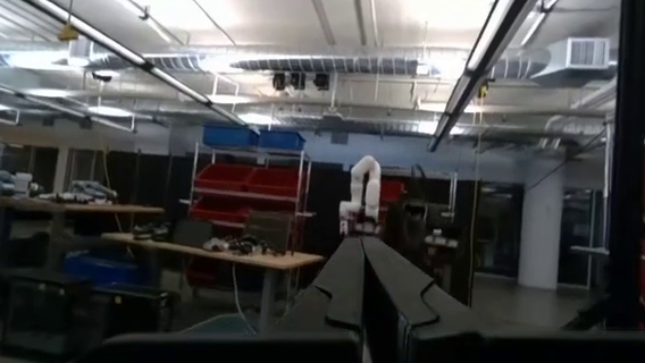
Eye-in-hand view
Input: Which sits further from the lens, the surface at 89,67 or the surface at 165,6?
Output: the surface at 89,67
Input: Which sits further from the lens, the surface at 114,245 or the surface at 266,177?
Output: the surface at 266,177
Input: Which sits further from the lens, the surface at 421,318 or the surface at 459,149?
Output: the surface at 459,149
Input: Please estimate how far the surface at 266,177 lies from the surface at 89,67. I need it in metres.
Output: 2.72 m
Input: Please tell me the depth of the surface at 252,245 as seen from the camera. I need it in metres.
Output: 2.82 m
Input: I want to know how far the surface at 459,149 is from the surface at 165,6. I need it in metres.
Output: 3.70 m
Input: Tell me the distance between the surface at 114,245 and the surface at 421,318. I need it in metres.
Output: 3.70 m
